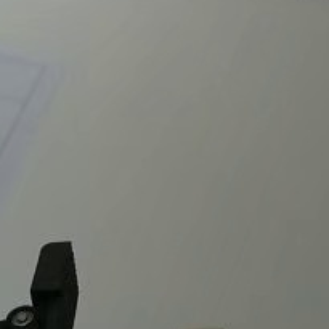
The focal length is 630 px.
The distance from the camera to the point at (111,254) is 0.31 meters.
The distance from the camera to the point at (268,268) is 0.31 meters.
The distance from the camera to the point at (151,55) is 0.40 meters.
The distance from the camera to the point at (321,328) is 0.30 meters.
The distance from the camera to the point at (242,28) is 0.42 meters.
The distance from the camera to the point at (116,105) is 0.37 meters.
